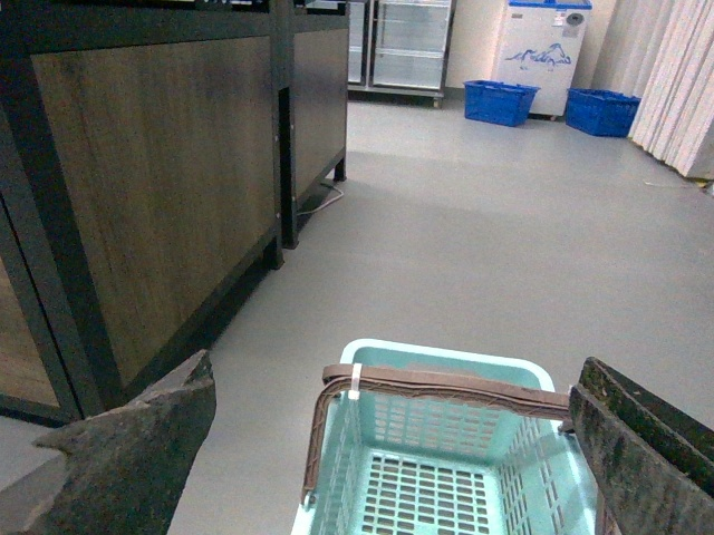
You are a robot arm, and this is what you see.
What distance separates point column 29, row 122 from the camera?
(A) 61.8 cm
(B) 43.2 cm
B
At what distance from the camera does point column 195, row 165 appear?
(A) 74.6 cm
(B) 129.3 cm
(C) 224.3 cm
A
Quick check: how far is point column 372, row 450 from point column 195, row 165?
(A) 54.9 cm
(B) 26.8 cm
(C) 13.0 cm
A
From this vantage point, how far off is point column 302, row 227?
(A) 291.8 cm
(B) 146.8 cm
B
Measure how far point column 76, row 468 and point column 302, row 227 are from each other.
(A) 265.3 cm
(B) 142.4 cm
B
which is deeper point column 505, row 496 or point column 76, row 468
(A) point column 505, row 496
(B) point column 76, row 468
A
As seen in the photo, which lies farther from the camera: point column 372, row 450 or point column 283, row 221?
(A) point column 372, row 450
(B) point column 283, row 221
B
